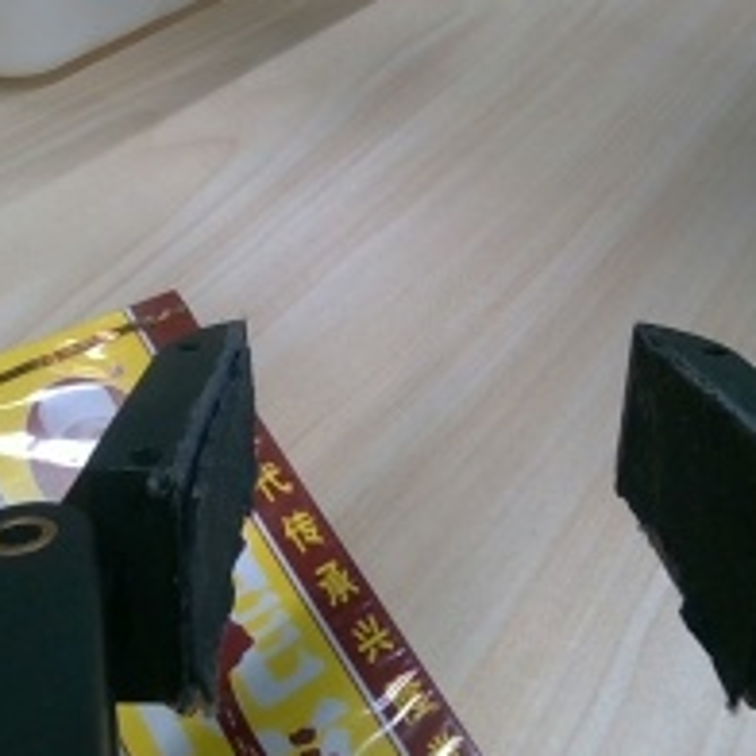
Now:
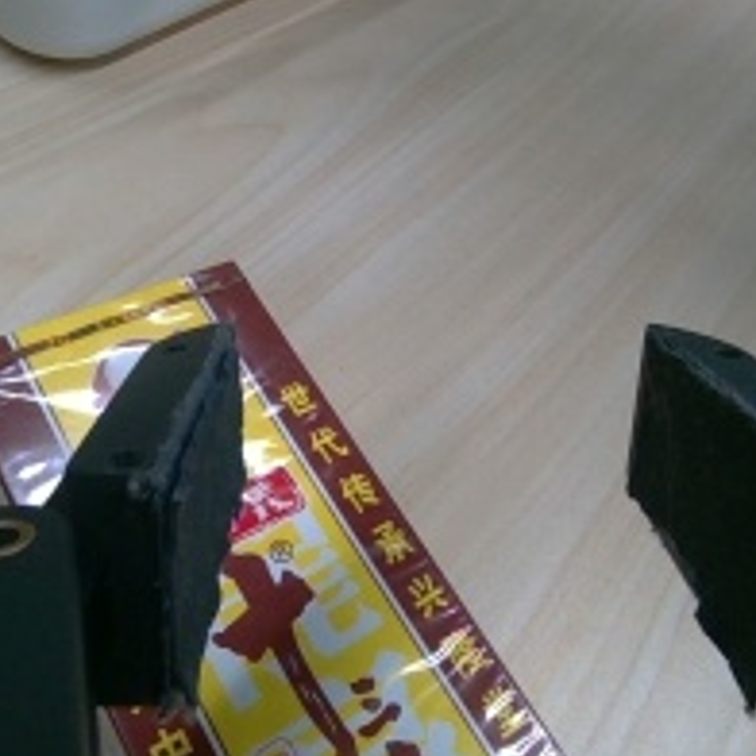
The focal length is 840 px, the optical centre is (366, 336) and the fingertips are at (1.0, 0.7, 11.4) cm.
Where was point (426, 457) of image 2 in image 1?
[380, 485]
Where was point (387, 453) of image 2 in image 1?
[337, 485]
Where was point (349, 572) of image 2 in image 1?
[289, 617]
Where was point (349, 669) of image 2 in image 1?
[288, 720]
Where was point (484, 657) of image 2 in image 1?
[430, 701]
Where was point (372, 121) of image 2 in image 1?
[330, 132]
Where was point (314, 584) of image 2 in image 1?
[253, 630]
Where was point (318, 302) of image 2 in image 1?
[269, 327]
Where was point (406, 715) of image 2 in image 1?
out of view
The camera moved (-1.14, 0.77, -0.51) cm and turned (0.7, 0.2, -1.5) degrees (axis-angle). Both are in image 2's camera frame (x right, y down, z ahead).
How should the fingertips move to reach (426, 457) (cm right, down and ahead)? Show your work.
Same point in image 1: (380, 485)
Lens distortion: small
Without the rotation = (380, 485) rotated by (-0.7, -0.2, 1.5) degrees = (373, 496)
Disparity in x = 373 − 426 = -53 px
Pixels from centre = 373 − 366 = 7 px
Depth = (focal length × move right − pixels from centre × move ahead) ÷ disparity = (840 × (-1.14) − 7 × (-0.51)) ÷ (-53) = (-957.6 − (-3.57)) ÷ (-53) = -954.03 ÷ (-53) = 18.0 cm
Right of the camera = (x − centre x) × depth ÷ focal length = (426 − 366) × 18.0 ÷ 840 = 1.3 cm
Down from the camera = (y − centre y) × depth ÷ focal length = (457 − 336) × 18.0 ÷ 840 = 2.6 cm
From the fingertips = (right, down, depth) − fingertips = (1.3, 2.6, 18.0) − (1.0, 0.7, 11.4) = (0.3, 1.9, 6.6) cm
Between the fingers? no
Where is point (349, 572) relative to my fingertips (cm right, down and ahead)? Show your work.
Same point in image 1: (289, 617)
Lens distortion: small
Without the rotation = (289, 617) rotated by (-0.7, -0.2, 1.5) degrees = (278, 626)
Disparity in x = 278 − 349 = -71 px
Pixels from centre = 278 − 366 = -88 px
Depth = (focal length × move right − pixels from centre × move ahead) ÷ disparity = (840 × (-1.14) − (-88) × (-0.51)) ÷ (-71) = (-957.6 − 44.88) ÷ (-71) = -1002.48 ÷ (-71) = 14.1 cm
Right of the camera = (x − centre x) × depth ÷ focal length = (349 − 366) × 14.1 ÷ 840 = -0.3 cm
Down from the camera = (y − centre y) × depth ÷ focal length = (572 − 336) × 14.1 ÷ 840 = 4.0 cm
From the fingertips = (right, down, depth) − fingertips = (-0.3, 4.0, 14.1) − (1.0, 0.7, 11.4) = (-1.3, 3.3, 2.7) cm
Between the fingers? no
